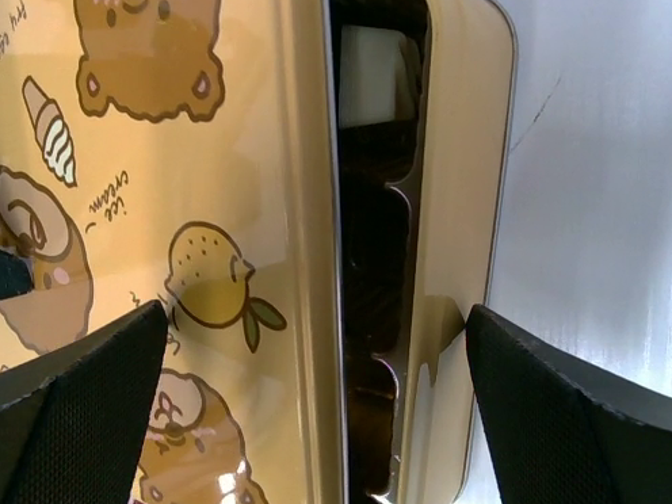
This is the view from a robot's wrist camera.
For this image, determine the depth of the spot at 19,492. approximately 77 millimeters
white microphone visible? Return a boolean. false
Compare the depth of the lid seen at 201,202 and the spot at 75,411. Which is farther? the lid seen at 201,202
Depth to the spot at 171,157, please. approximately 133 millimeters
